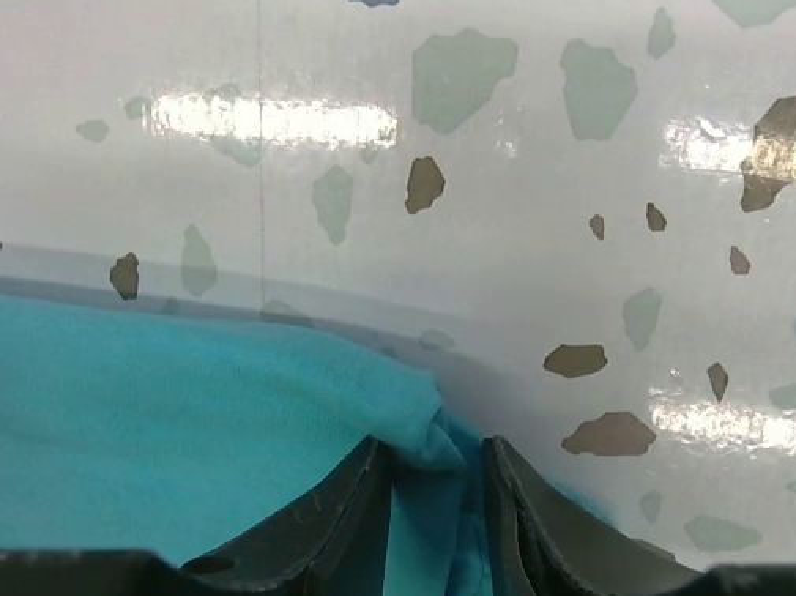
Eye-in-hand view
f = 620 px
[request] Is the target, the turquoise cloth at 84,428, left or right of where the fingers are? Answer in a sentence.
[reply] The turquoise cloth at 84,428 is positioned to the gripper's left.
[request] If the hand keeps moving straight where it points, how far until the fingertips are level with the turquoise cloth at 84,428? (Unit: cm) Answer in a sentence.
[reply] In the gripper's forward direction, the gap from the tips to the turquoise cloth at 84,428 measures 1.1 centimetres.
